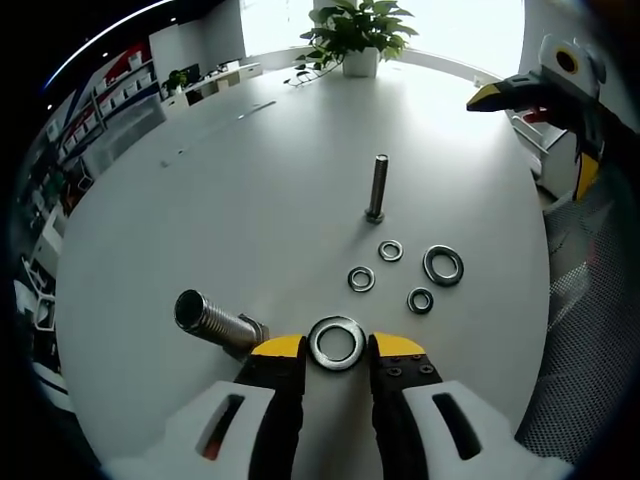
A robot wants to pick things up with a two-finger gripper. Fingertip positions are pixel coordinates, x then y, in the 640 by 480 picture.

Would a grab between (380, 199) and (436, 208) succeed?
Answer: No

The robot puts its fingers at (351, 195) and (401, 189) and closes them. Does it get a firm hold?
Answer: Yes

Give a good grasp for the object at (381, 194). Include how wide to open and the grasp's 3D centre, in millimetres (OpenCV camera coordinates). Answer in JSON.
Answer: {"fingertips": [[353, 192], [400, 192]], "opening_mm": 36, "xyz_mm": [33, -40, 154]}

